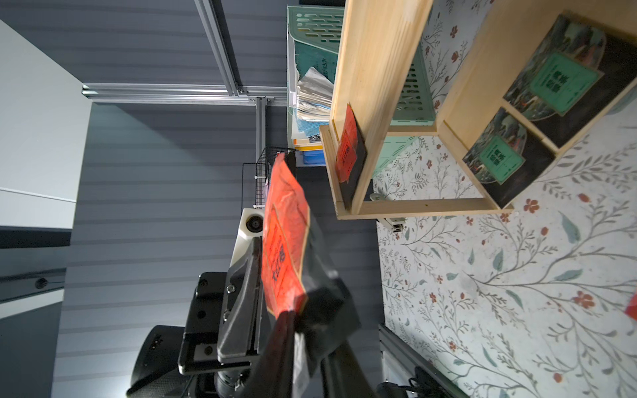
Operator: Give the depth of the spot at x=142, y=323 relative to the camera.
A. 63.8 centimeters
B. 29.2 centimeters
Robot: A.
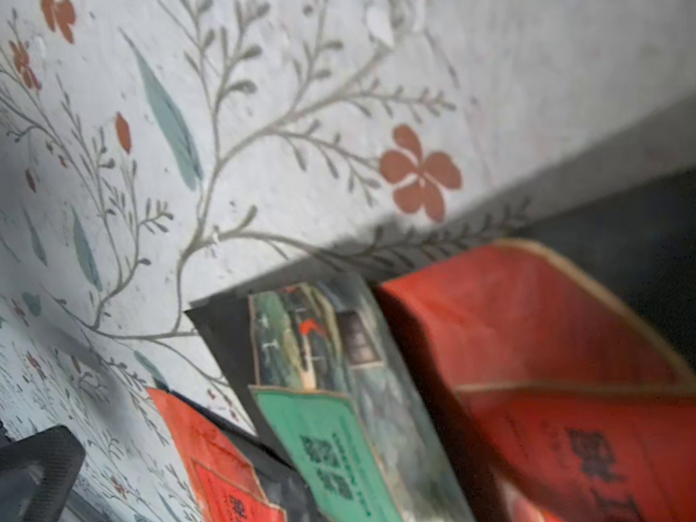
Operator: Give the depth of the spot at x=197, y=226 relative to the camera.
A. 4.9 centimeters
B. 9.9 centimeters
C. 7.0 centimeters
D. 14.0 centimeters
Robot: D.
